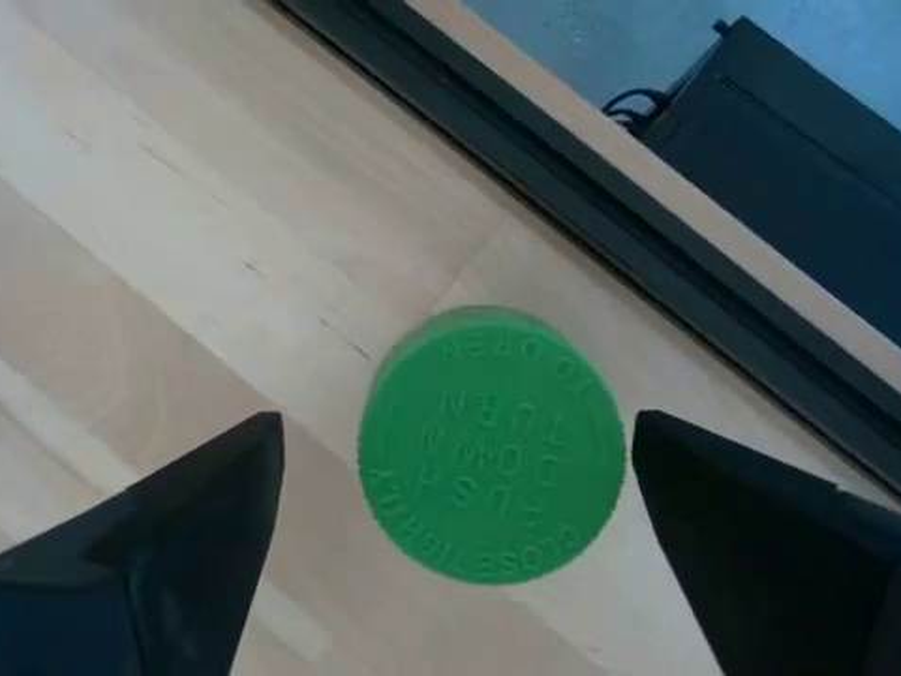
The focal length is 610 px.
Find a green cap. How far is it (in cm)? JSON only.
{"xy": [492, 432], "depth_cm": 9.8}
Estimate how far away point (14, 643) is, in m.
0.042
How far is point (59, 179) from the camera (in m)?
0.199
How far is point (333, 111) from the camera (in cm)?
19.2
